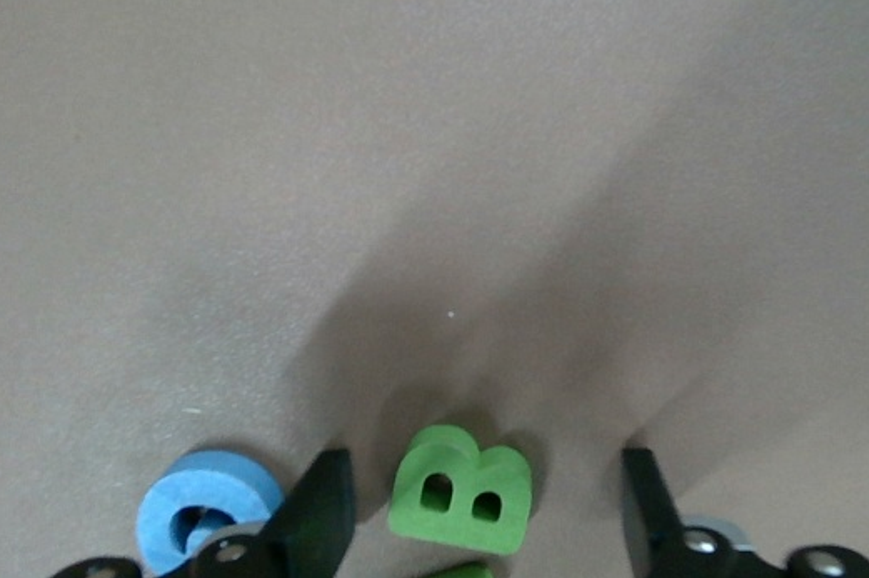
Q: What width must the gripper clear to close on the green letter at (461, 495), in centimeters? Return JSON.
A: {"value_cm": 3.1}
